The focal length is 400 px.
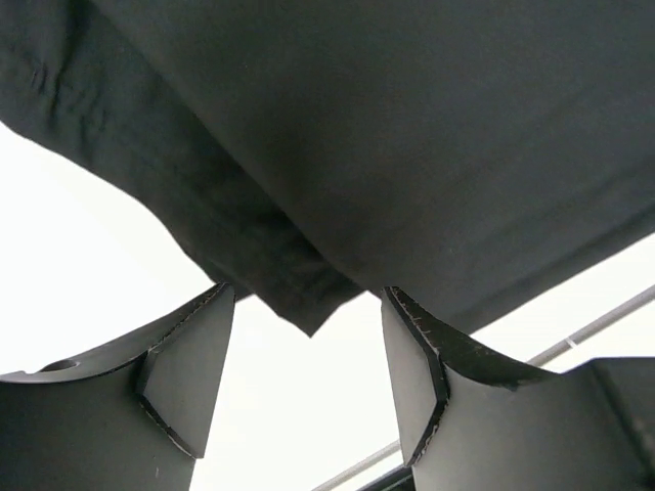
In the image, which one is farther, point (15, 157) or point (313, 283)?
point (313, 283)

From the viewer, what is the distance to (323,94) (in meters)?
0.152

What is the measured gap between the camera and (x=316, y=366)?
26.0 centimetres

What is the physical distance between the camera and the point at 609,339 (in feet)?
1.026

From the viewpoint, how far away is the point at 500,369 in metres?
0.071

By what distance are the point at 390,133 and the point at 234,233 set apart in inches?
3.18

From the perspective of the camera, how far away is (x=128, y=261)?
18.7 centimetres

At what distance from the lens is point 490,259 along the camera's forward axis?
219mm

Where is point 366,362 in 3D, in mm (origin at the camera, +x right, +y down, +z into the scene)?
(31, 76, 268)

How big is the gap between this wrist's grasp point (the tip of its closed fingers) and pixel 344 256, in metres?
0.057

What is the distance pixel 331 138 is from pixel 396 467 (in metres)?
0.333

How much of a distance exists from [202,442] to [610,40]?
212mm

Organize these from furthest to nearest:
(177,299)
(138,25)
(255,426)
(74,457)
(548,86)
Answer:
(255,426) > (177,299) > (548,86) > (138,25) > (74,457)

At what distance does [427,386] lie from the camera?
0.084 metres

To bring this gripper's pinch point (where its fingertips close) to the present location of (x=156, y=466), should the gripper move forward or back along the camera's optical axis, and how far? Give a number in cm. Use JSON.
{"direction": "back", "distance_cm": 6.5}

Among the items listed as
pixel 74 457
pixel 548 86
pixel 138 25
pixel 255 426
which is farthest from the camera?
pixel 255 426

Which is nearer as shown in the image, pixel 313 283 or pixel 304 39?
pixel 304 39

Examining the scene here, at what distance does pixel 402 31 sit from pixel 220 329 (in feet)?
0.405

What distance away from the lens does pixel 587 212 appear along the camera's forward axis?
8.57 inches

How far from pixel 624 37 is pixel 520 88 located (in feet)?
0.144

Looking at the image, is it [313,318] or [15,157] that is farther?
[313,318]

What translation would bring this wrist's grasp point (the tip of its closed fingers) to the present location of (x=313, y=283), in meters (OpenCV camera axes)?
(0.002, 0.001, 0.062)

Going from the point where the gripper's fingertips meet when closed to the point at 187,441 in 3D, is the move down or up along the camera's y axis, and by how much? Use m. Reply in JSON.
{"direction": "down", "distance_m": 0.033}

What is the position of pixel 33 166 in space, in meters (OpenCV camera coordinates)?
(-0.111, -0.032, 0.154)

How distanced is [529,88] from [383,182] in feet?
0.235

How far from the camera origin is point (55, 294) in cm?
18.9

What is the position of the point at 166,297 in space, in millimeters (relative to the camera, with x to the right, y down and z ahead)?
(-78, 24, 203)
